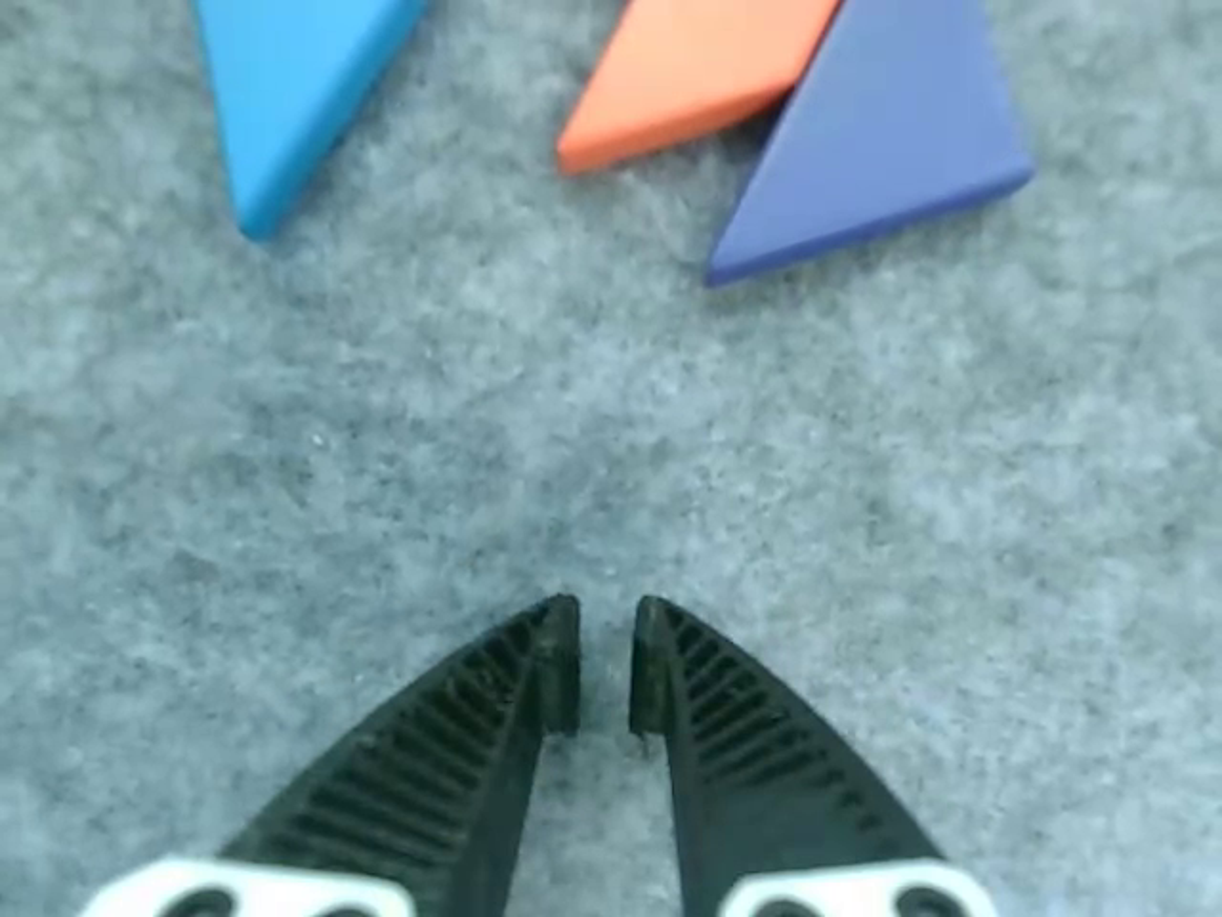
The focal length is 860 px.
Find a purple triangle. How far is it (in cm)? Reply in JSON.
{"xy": [888, 134], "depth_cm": 11.4}
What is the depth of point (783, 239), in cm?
11.4
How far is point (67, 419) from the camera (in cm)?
12.4
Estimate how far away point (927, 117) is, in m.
0.114
